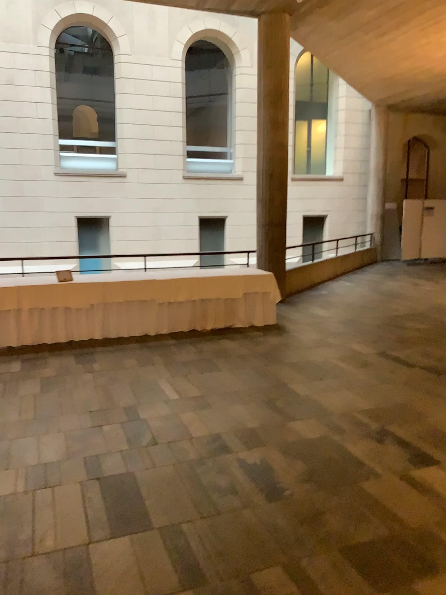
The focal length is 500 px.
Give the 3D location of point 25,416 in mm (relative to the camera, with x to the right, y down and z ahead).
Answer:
(-1527, 972, 3854)

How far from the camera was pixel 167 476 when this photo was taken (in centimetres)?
298

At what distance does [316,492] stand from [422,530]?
1.89 ft

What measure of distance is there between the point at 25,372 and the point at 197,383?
175 cm

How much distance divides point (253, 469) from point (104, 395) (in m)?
1.75

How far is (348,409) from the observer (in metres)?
4.03

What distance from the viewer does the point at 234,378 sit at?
4.78m

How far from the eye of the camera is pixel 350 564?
223 cm

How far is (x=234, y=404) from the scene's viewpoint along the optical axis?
413 centimetres

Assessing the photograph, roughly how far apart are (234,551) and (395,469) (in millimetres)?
1262

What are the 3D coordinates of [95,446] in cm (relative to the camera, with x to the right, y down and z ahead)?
(-86, 105, 336)

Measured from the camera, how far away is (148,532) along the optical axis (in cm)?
245

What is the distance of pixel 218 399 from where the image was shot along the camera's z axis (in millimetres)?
4234

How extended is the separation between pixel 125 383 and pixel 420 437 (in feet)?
8.43

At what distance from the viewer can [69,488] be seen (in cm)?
285

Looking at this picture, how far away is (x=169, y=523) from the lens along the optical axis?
2.52 m

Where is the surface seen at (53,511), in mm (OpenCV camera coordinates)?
(-893, 1167, 2627)
